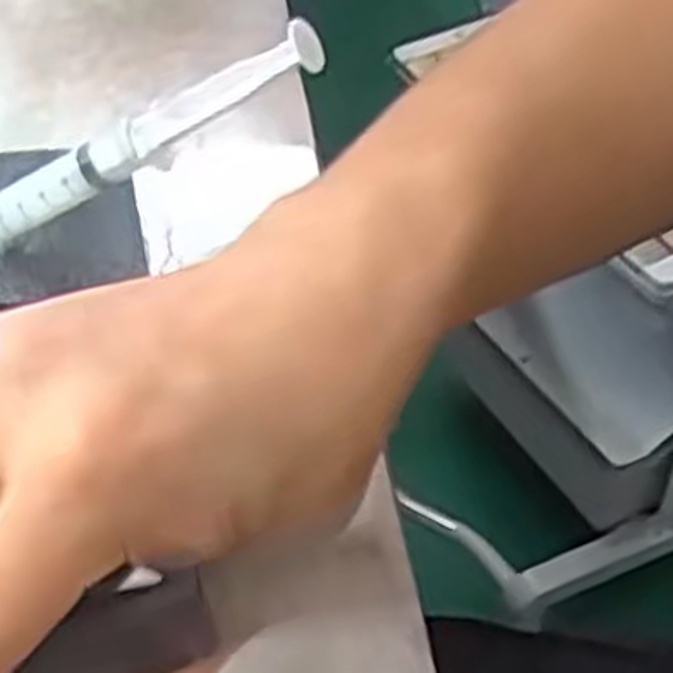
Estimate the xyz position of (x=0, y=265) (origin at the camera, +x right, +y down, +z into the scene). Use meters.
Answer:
(-0.126, -0.027, 0.435)

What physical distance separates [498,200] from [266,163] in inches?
9.74

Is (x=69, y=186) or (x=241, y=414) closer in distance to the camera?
(x=241, y=414)

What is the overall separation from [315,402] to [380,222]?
0.05 meters

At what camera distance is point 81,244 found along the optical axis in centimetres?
44.0

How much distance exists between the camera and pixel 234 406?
244 mm

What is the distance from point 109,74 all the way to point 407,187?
32.7cm

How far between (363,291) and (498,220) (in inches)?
2.13

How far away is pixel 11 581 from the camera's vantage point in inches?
8.84

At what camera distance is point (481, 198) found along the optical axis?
0.30 m

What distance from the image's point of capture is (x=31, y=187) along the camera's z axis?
0.41 metres

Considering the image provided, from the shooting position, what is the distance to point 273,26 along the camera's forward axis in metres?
0.64

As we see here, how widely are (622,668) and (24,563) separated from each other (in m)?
0.35

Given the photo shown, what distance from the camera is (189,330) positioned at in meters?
0.25

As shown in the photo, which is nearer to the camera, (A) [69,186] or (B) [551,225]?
(B) [551,225]

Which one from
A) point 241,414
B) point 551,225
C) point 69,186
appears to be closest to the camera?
point 241,414

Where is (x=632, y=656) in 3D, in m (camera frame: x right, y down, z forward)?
(0.128, 0.140, 0.513)

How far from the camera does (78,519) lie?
0.23 meters

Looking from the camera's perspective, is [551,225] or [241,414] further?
[551,225]

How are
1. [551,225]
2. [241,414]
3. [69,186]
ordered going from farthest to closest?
[69,186] > [551,225] > [241,414]

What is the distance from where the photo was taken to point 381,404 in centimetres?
27.3

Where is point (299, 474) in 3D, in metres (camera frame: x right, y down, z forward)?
(-0.008, 0.030, 0.254)

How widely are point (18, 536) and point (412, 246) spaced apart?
11.8 cm
